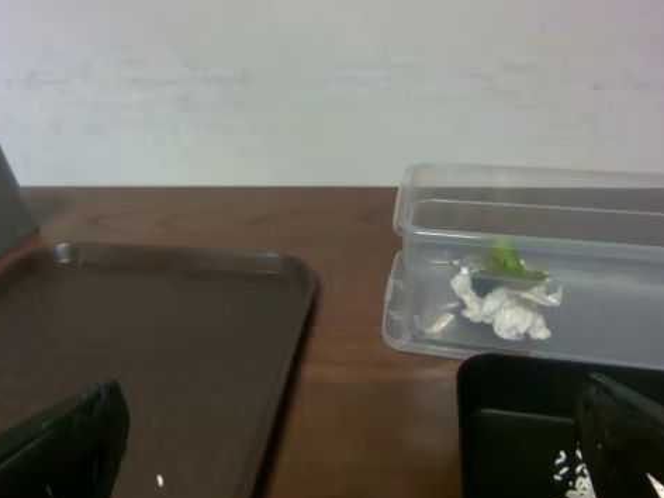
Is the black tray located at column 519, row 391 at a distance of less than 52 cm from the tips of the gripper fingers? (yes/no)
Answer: yes
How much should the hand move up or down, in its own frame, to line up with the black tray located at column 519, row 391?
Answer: It's 128 mm down.
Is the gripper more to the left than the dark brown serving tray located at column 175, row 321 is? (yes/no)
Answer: no
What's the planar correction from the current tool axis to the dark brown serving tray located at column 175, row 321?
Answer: Shift 138 mm left and 136 mm down.
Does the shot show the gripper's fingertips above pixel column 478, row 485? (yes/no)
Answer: Yes.
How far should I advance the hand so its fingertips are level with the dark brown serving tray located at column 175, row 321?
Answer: Close to 244 mm.
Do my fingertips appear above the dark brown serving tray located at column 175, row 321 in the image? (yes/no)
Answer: No.
